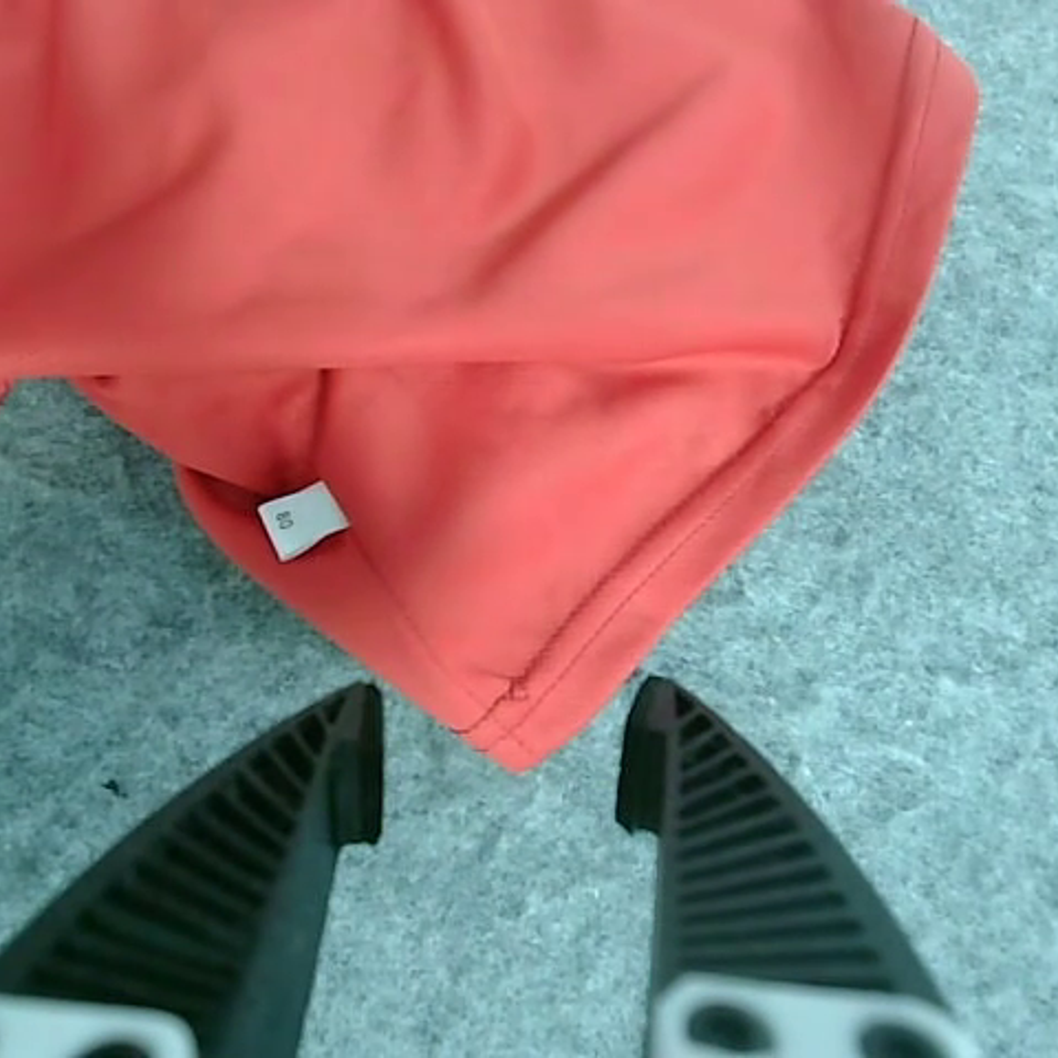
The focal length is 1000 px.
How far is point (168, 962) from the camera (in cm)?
8.3
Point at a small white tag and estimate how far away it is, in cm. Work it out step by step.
Position in the image: (303, 519)
Opposite edges: (267, 536), (336, 502)
Size in the image = √((336 − 267)² + (536 − 502)²) = 77 px
True size ≈ 1.5 cm
Distance from the camera = focal length × true size ÷ size in the image = 1000 × 1.5 ÷ 77 = 19.5 cm
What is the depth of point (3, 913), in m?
0.193
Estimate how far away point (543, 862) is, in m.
0.207
